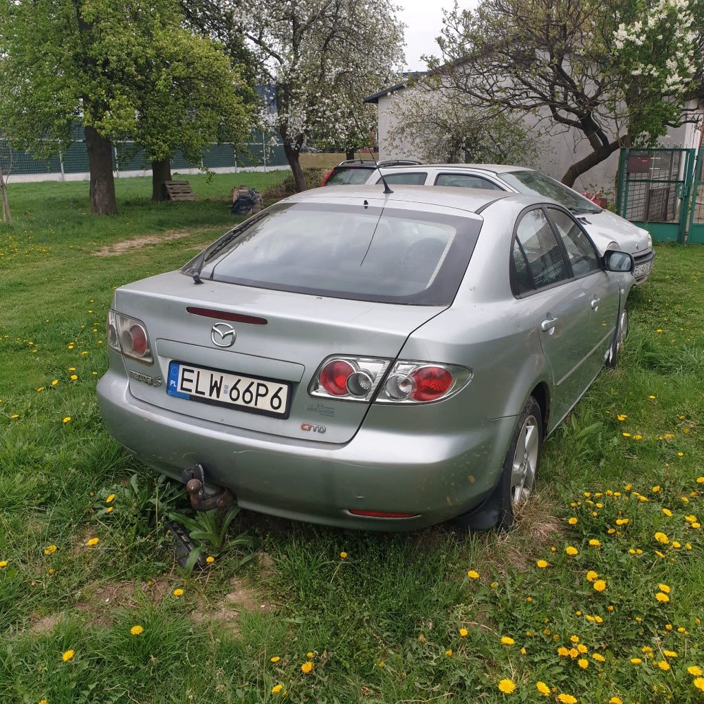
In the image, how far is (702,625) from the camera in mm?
2525

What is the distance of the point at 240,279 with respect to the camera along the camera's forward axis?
304cm

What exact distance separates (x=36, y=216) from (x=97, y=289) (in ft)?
26.5

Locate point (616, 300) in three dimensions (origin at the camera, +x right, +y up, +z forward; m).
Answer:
(1.82, 0.35, 4.74)

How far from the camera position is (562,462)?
3752 millimetres

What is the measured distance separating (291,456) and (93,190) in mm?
15405

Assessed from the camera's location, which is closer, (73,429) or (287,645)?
(287,645)

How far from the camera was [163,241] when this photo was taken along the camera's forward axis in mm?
13461

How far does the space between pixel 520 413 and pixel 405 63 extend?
21.1 m

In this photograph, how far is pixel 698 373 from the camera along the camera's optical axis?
16.9 ft

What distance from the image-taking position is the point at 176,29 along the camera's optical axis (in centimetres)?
1495

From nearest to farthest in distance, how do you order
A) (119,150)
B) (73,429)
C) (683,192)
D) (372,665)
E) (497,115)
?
(372,665) < (73,429) < (683,192) < (497,115) < (119,150)

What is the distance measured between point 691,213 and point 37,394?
429 inches

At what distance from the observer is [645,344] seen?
573 centimetres

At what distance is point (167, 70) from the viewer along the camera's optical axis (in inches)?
553

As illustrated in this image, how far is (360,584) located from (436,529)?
1.75 feet

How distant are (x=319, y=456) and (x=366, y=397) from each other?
27 centimetres

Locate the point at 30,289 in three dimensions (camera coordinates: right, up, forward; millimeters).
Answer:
(-4008, 776, 8570)

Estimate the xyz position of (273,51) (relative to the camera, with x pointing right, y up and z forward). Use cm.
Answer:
(-222, 847, 1936)

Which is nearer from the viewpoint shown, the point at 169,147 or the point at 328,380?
the point at 328,380

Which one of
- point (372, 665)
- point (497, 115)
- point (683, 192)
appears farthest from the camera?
point (497, 115)

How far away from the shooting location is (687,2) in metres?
11.1

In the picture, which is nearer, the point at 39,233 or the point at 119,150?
the point at 39,233
